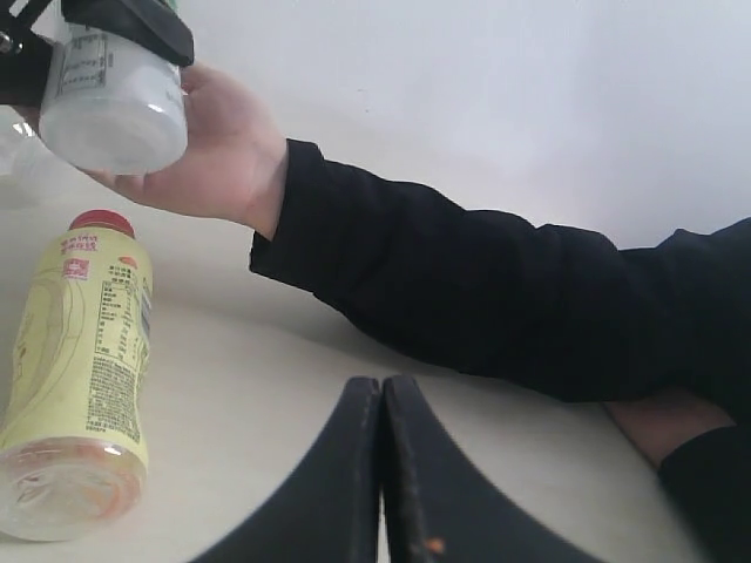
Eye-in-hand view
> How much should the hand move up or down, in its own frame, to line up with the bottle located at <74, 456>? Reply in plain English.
In the gripper frame, the vertical correction needed to align with the bottle located at <74, 456> is 80 millimeters down.
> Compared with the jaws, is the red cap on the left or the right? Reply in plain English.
With the gripper as reference, the red cap sits to the left.
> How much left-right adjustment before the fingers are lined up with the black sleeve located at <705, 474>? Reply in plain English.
The left/right displacement of the black sleeve located at <705, 474> relative to the tool tip is 225 millimeters right.
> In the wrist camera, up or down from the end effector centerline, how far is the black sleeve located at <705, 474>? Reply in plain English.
In the tool frame, the up-or-down offset from the tool line to the black sleeve located at <705, 474> is 201 millimeters down.
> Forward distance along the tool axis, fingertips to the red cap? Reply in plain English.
The fingertips would come level with the red cap after a forward move of 242 millimeters.
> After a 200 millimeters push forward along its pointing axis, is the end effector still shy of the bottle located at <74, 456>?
nope
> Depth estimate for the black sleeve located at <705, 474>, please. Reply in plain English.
The black sleeve located at <705, 474> sits 394 millimeters from the camera.
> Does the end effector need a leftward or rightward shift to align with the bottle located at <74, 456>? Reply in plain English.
To center on the bottle located at <74, 456>, the arm must translate left.
